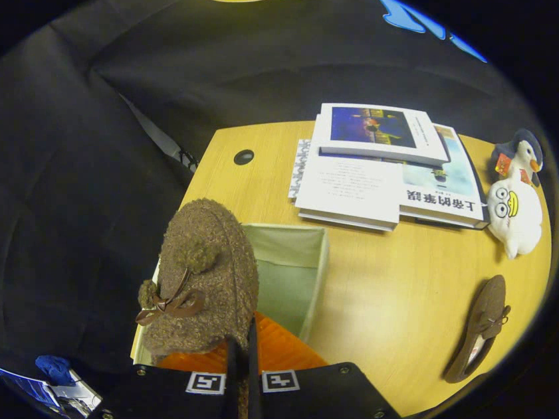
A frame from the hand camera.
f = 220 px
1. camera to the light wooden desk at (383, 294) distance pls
It's roughly 300 millimeters from the lens.
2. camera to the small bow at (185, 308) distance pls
It's roughly 98 millimeters from the lens.
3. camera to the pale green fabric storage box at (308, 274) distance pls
It's roughly 343 millimeters from the lens.
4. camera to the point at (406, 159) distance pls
It's roughly 327 millimeters from the lens.
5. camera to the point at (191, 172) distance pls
It's roughly 961 millimeters from the lens.
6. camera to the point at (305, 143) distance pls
It's roughly 478 millimeters from the lens.
